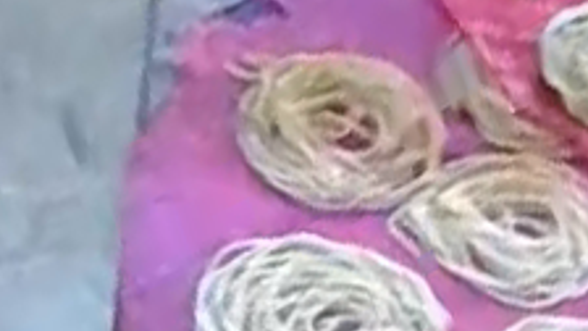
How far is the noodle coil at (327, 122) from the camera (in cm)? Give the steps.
Opposite edges: (235, 131), (445, 131)
Real size ~ 7.4 cm
Size in pixels = 445 - 235 = 210 px
Focal length ~ 1540 px
Depth = focal length * real size / size in pixels = 1540 * 7.4 / 210 = 54.3 cm
